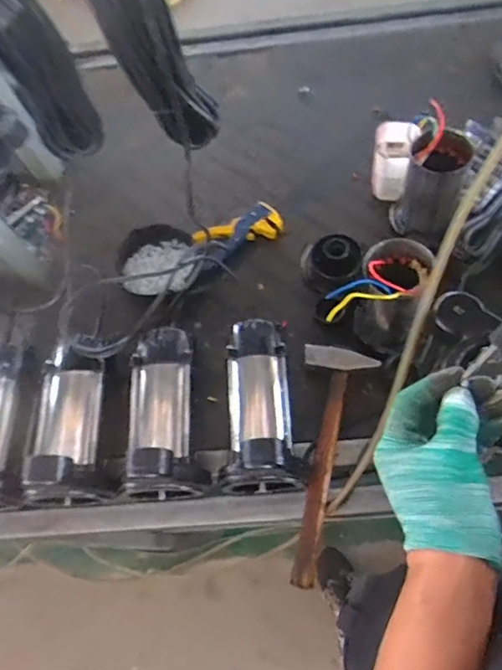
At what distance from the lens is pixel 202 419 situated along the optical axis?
74.5cm

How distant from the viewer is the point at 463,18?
1025 millimetres

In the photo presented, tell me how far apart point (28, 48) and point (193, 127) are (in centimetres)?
16.0

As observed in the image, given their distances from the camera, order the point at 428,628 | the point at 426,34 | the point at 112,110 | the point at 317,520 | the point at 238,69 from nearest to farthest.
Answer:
the point at 428,628
the point at 317,520
the point at 112,110
the point at 426,34
the point at 238,69

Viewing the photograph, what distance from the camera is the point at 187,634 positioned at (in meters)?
1.319

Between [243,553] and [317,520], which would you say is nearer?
[317,520]

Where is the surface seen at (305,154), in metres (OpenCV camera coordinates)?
(0.109, -0.354, 0.940)

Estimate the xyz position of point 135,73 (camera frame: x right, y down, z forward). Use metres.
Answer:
(-0.104, -0.235, 0.439)

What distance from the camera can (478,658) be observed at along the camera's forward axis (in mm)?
291

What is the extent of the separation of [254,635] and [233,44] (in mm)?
1492

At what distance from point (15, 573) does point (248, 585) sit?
0.657 meters

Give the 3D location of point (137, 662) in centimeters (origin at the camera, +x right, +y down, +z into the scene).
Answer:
(-30.1, 87.5, 130.7)

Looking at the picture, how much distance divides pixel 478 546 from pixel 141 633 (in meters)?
1.307

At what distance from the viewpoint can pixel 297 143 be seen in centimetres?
95.6

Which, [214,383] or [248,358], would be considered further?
[214,383]

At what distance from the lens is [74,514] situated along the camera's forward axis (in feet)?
2.272

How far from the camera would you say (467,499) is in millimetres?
315

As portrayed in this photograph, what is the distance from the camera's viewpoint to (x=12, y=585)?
139.1cm

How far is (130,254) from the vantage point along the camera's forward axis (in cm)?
87.2

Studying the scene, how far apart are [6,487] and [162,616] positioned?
0.905 m

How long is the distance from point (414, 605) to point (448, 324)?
295 millimetres

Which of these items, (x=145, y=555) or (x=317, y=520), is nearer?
(x=317, y=520)

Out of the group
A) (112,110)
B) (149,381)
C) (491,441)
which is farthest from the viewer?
(112,110)
